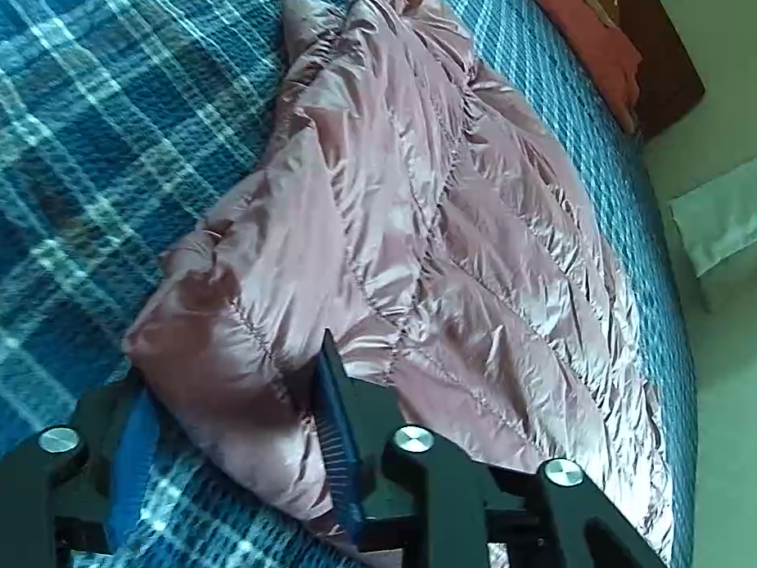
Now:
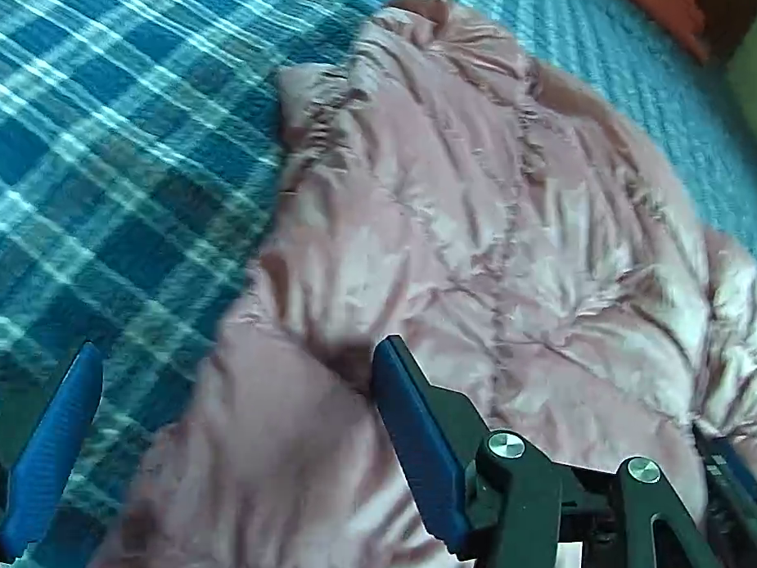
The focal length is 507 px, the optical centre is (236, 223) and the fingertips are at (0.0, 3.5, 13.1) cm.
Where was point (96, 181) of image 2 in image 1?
[132, 31]
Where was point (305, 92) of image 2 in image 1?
[312, 17]
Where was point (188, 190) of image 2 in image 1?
[205, 62]
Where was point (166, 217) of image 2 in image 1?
[184, 77]
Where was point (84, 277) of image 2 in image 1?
[110, 104]
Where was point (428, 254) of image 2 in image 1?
[404, 157]
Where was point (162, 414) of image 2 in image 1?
[160, 234]
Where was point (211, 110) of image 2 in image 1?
[227, 10]
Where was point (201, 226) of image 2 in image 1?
[210, 93]
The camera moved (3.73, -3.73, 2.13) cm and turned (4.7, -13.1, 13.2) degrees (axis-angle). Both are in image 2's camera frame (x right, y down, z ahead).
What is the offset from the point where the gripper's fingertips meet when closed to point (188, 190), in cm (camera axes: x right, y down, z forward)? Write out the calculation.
Same point in image 1: (205, 62)
Lens distortion: small
With the camera's turn undone = (205, 62) rotated by (-4.7, 13.1, -13.2) degrees = (289, 104)
Disparity in x = 289 - 188 = 101 px
Pixels from centre = 289 - 236 = 53 px
Depth = (focal length * move right - pixels from centre * move ahead) / disparity = (507 * 3.73 - 53 * 2.13) / 101 = (1891.11 - 112.89) / 101 = 1778.22 / 101 = 17.6 cm
Right of the camera = (x - centre x) * depth / focal length = (188 - 236) * 17.6 / 507 = -1.7 cm
Down from the camera = (y - centre y) * depth / focal length = (190 - 223) * 17.6 / 507 = -1.1 cm
Offset = (right, down, depth) - fingertips = (-1.7, -1.1, 17.6) - (0.0, 3.5, 13.1) = (-1.7, -4.6, 4.5) cm
If I closed now, would that point be between the fingertips? no
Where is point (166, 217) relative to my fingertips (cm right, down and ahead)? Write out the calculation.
Same point in image 1: (184, 77)
Lens distortion: small
With the camera's turn undone = (184, 77) rotated by (-4.7, 13.1, -13.2) degrees = (273, 123)
Disparity in x = 273 - 166 = 107 px
Pixels from centre = 273 - 236 = 37 px
Depth = (focal length * move right - pixels from centre * move ahead) / disparity = (507 * 3.73 - 37 * 2.13) / 107 = (1891.11 - 78.81) / 107 = 1812.3 / 107 = 16.9 cm
Right of the camera = (x - centre x) * depth / focal length = (166 - 236) * 16.9 / 507 = -2.3 cm
Down from the camera = (y - centre y) * depth / focal length = (217 - 223) * 16.9 / 507 = -0.2 cm
Offset = (right, down, depth) - fingertips = (-2.3, -0.2, 16.9) - (0.0, 3.5, 13.1) = (-2.3, -3.7, 3.8) cm
If I closed now, would that point be between the fingertips? no
